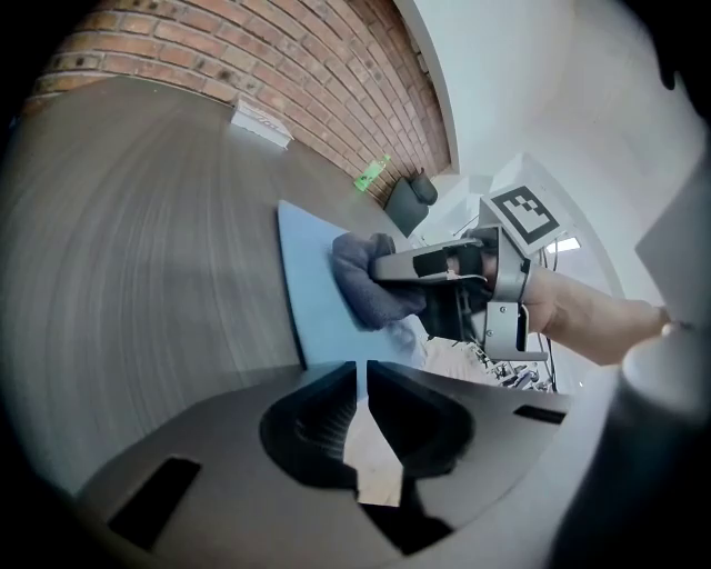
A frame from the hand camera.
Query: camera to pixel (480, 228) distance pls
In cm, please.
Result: 11.7
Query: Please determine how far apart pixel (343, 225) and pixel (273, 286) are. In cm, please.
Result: 21.4
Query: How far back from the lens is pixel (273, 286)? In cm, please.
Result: 11.9
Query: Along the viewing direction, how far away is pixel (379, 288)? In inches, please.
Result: 6.4
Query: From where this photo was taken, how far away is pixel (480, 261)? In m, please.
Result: 0.126
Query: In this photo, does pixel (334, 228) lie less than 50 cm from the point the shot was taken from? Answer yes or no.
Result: yes
